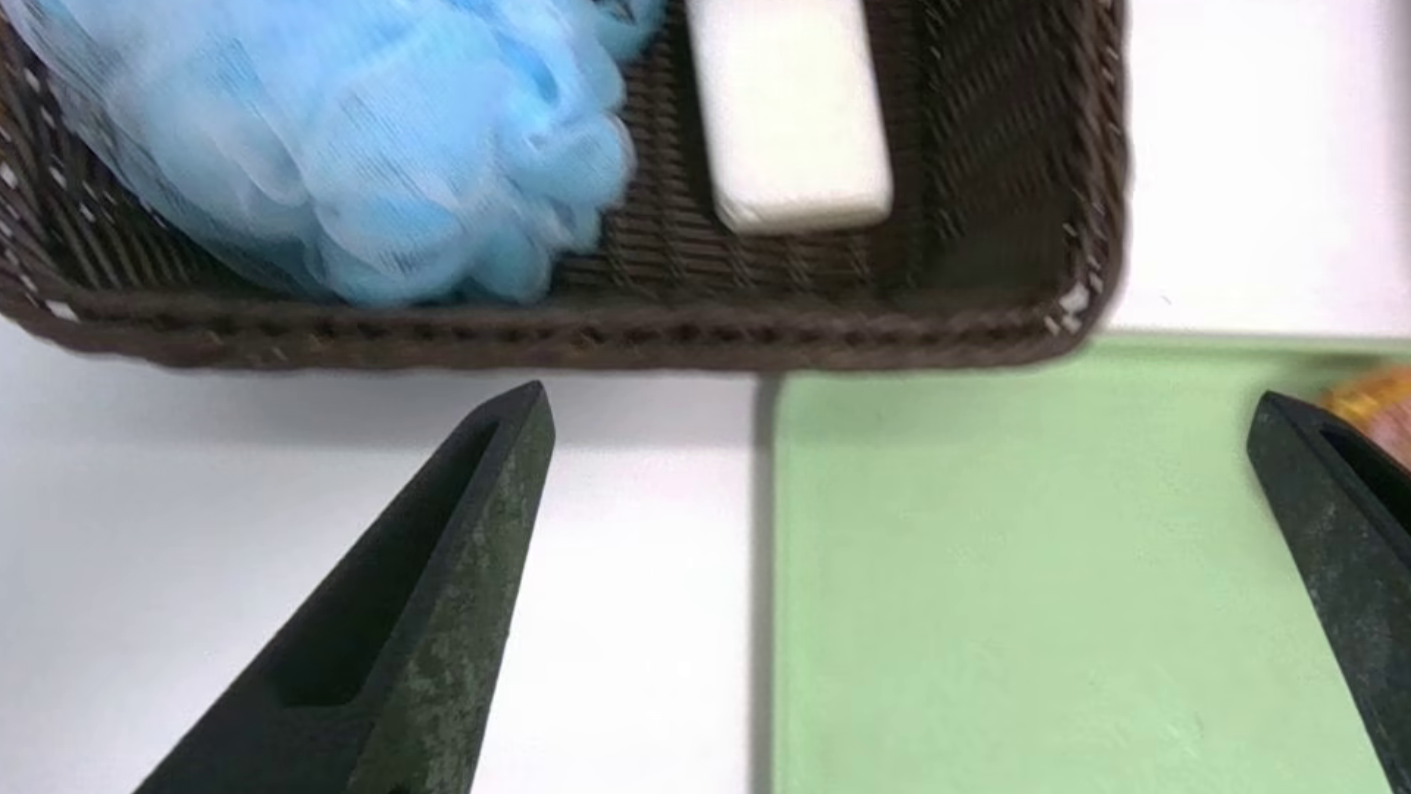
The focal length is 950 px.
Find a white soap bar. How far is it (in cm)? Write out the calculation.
Location: (778, 21)
Edge pixels: (701, 114), (877, 88)
Size in the image = sqrt((877 - 701)^2 + (114 - 88)^2) = 178 px
True size: about 6.0 cm
Distance = focal length * true size / size in the image = 950 * 6.0 / 178 = 32.0 cm
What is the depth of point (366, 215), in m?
0.226
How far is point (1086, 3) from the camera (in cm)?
26.7
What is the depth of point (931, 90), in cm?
35.1
